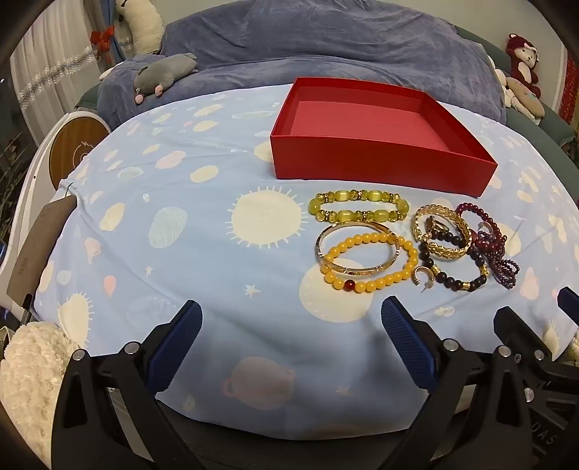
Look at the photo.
viewer distance to the pale blue planet-print sheet at pixel (180, 225) (centimeters): 19.0
depth of the spot at (284, 406) (centimeters): 9.7
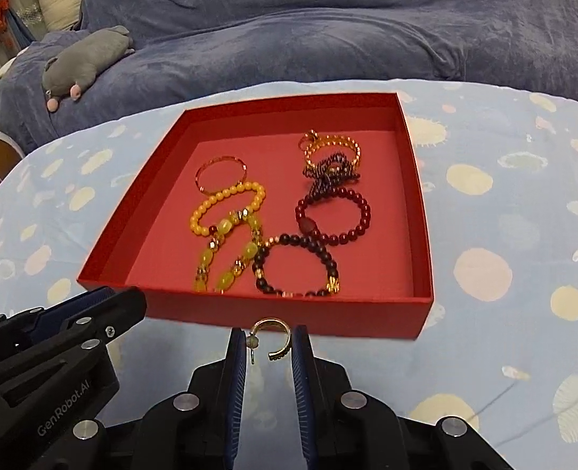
viewer distance to the spot at (112, 310) (centimeters): 13.1
depth of the spot at (251, 376) (centimeters): 19.6
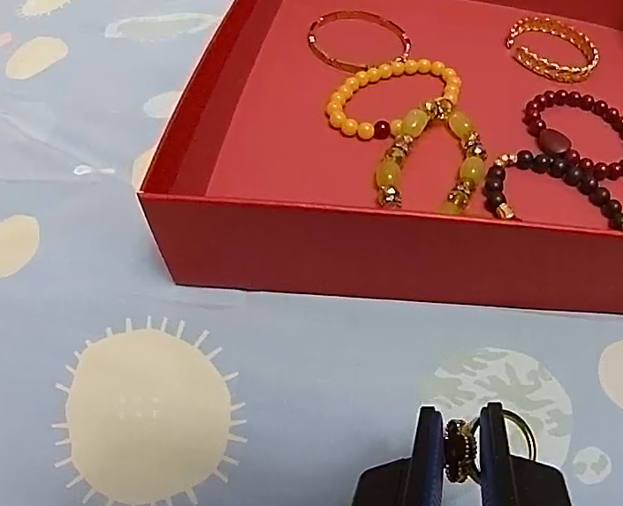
viewer distance to the spot at (518, 295) (centimeters): 18.1
depth of the red tray at pixel (459, 263) (centimeters): 16.8
